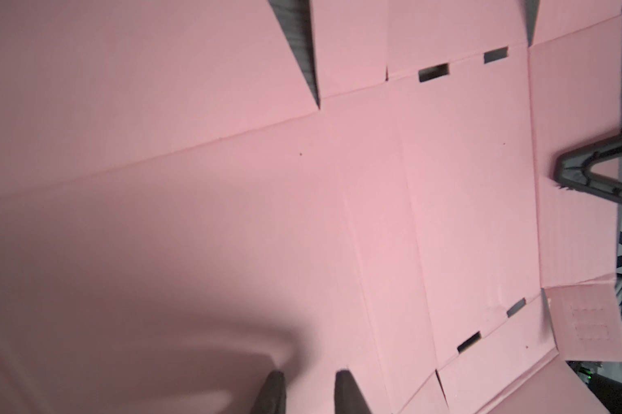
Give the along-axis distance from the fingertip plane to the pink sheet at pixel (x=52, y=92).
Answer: It's 6 mm.
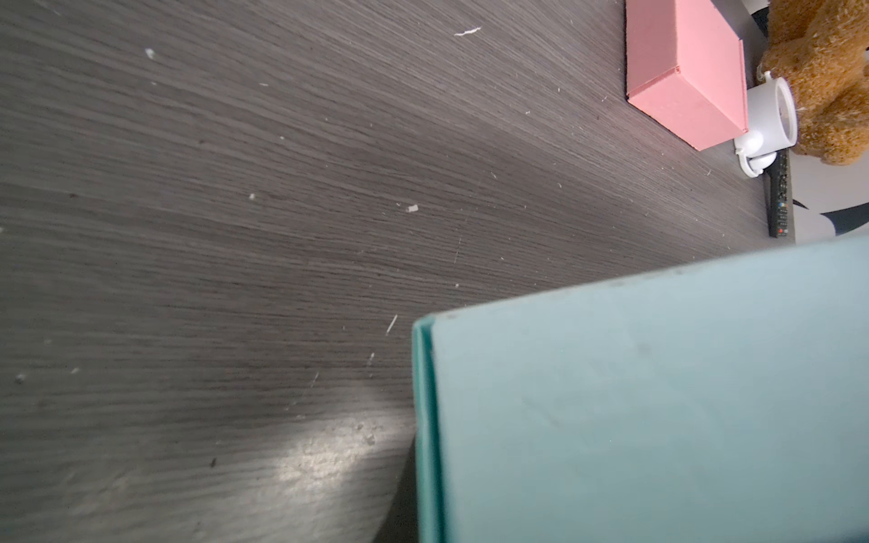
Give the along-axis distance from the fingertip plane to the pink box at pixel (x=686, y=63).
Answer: It's 231 mm.
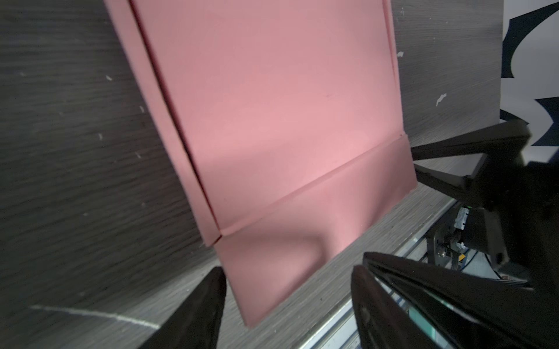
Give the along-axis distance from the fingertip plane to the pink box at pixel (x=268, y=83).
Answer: It's 28 mm.
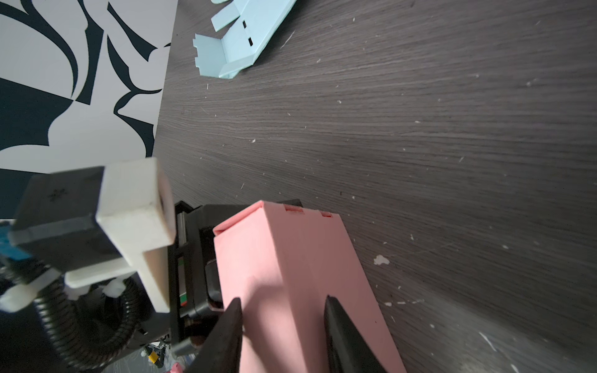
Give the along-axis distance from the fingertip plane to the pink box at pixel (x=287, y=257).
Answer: It's 13 mm.
